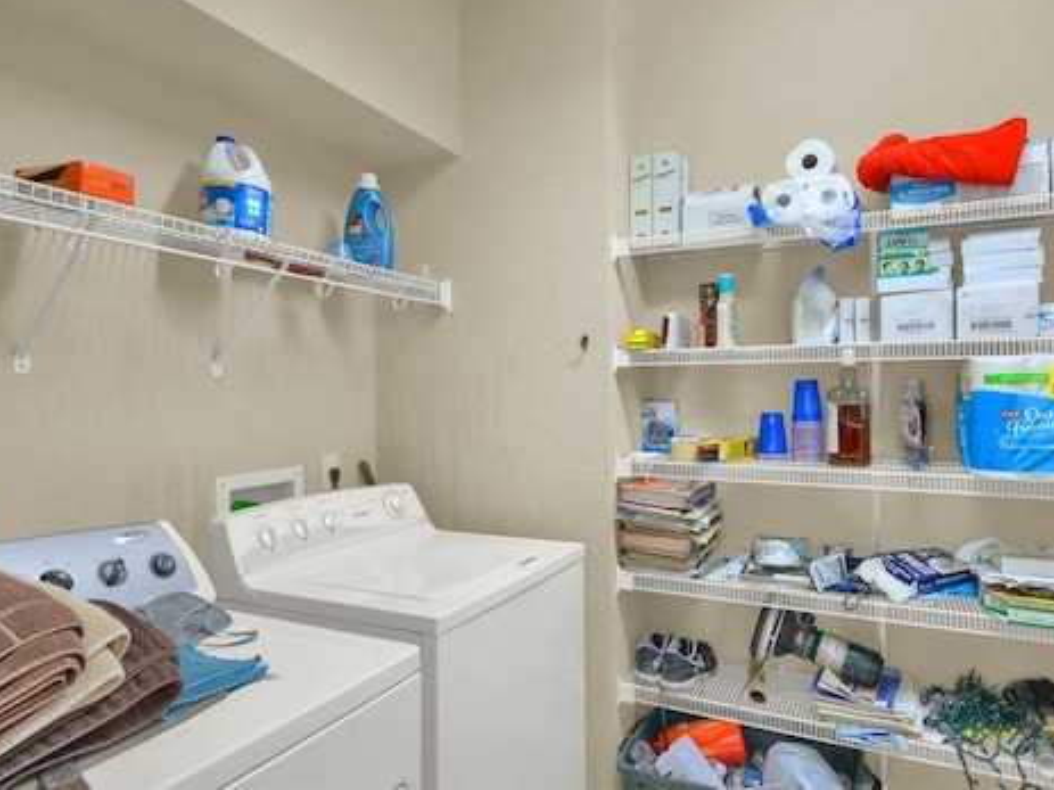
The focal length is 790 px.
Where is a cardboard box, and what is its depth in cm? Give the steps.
Position in the image: (85, 180)
Edge pixels: (17, 169), (135, 190)
Size in pixels = √((135 − 17)² + (190 − 169)²) = 120 px
Actual size ≈ 24.9 cm
Distance = focal length × actual size ÷ size in pixels = 790 × 24.9 ÷ 120 = 163.9 cm
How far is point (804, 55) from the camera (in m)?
2.535
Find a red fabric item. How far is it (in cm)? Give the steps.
Position in the image: (948, 158)
Edge pixels: (857, 167), (1025, 142)
Size in pixels = √((1025 − 857)² + (167 − 142)²) = 170 px
Actual size ≈ 44.6 cm
Distance = focal length × actual size ÷ size in pixels = 790 × 44.6 ÷ 170 = 207.3 cm
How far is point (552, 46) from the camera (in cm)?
251.5
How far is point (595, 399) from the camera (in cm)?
243.6
